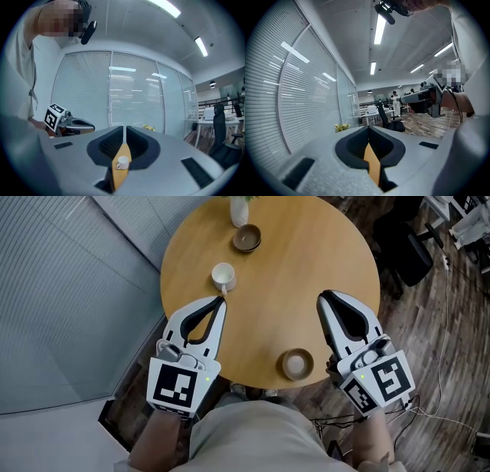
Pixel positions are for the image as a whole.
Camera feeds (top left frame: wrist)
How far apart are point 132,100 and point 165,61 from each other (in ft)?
5.751

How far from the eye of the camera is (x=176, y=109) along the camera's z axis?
1206 millimetres

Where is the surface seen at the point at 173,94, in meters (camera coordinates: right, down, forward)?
(1.254, -0.077, 1.235)

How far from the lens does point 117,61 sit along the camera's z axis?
3.285 ft

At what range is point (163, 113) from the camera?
1076 millimetres

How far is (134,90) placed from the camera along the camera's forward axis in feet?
3.245

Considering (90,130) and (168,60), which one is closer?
(90,130)

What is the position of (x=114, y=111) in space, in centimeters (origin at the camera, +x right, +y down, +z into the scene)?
(-14.8, 21.3, 86.3)

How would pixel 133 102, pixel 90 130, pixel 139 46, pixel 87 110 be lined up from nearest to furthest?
pixel 90 130 < pixel 87 110 < pixel 133 102 < pixel 139 46

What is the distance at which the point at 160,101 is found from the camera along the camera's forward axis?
1102mm

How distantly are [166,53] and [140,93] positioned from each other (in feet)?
6.834

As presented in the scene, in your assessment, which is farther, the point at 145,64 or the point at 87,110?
the point at 145,64

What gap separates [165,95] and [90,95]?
1.489m

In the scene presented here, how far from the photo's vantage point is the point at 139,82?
103.6cm

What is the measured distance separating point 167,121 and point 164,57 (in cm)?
190.0

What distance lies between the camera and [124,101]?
0.922m

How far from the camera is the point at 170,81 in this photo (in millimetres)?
1286

